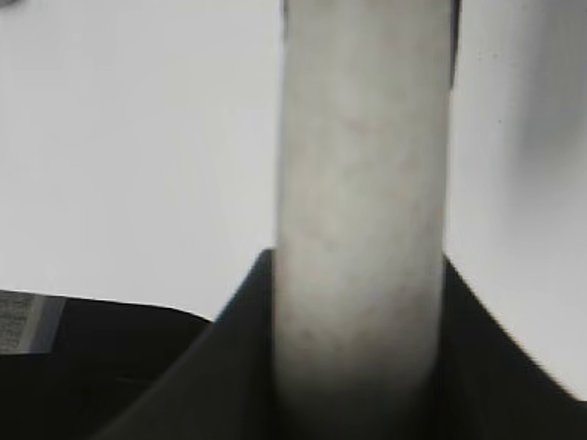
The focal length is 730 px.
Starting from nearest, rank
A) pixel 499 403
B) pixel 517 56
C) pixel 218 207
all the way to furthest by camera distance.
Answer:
pixel 499 403, pixel 517 56, pixel 218 207

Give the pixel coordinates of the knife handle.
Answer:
(367, 105)

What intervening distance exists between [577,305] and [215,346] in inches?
7.74

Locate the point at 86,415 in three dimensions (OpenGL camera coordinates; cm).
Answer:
(-14.1, -13.2, -53.9)

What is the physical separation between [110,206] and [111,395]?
0.30 meters

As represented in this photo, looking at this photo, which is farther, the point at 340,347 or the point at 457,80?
the point at 457,80

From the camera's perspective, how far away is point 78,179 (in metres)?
0.27

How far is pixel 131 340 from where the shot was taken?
557 millimetres

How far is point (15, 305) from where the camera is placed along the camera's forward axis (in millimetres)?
1251

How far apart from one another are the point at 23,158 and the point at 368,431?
214 mm

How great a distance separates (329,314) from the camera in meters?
0.08

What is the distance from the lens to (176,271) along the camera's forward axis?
28.7cm

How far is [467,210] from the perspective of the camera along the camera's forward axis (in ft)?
0.79

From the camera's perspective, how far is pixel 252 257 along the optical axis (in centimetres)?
27.4

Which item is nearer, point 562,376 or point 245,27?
point 245,27

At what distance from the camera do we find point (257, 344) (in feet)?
0.30

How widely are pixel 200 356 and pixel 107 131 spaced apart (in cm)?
17.7

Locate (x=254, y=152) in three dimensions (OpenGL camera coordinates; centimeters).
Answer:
(-1.3, 2.2, -24.5)
